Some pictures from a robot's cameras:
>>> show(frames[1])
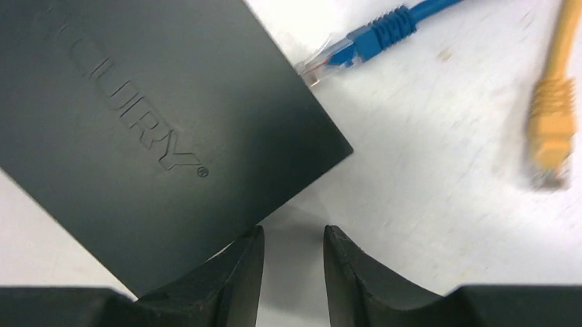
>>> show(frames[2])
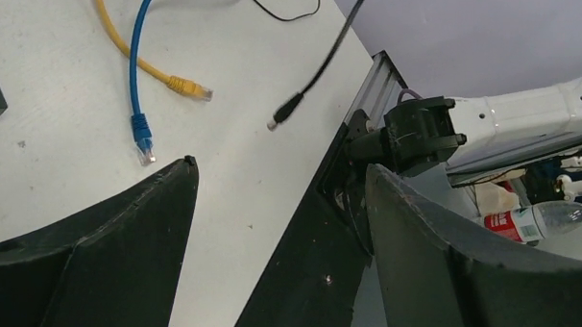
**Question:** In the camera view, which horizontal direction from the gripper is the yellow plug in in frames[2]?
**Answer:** left

